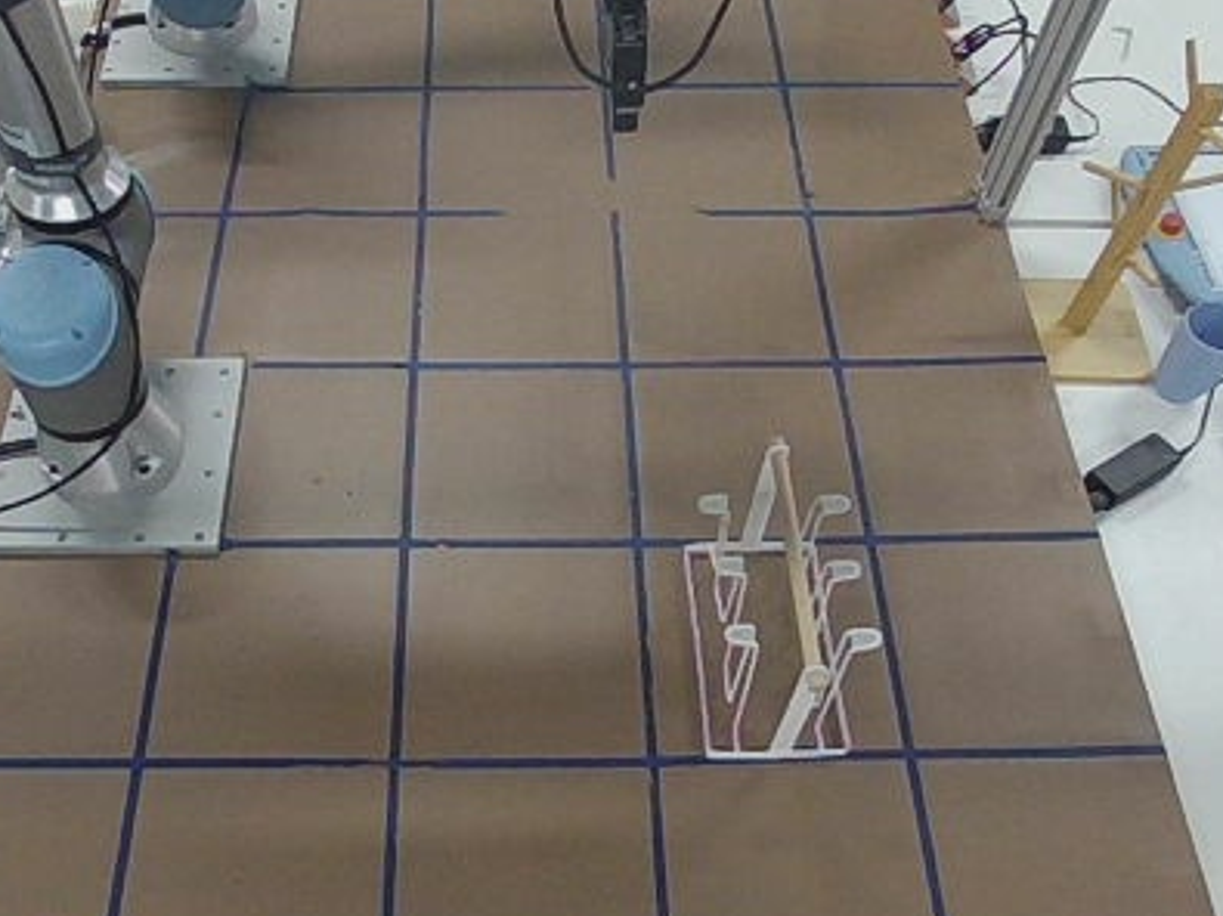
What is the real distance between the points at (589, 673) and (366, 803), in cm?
24.8
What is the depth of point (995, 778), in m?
1.051
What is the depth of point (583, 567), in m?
1.163
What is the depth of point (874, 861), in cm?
101.3
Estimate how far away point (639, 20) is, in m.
0.920
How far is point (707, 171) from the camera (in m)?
1.455
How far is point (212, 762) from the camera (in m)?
1.064
